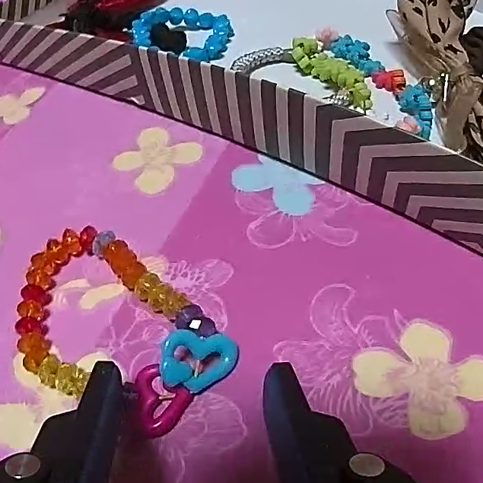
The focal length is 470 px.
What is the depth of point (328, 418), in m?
0.093
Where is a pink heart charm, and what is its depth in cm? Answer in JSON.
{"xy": [157, 420], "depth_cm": 12.7}
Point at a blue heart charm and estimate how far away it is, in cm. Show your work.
Position in the image: (173, 371)
Edges: (161, 358), (234, 367)
Size in the image = sqrt((234 - 161)**2 + (367 - 358)**2) = 74 px
Real size ~ 2.1 cm
Distance from the camera = focal length * real size / size in the image = 470 * 2.1 / 74 = 13.3 cm
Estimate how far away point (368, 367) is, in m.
0.128
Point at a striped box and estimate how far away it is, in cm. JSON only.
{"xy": [427, 182], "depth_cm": 13.7}
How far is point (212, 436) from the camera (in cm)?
12.3
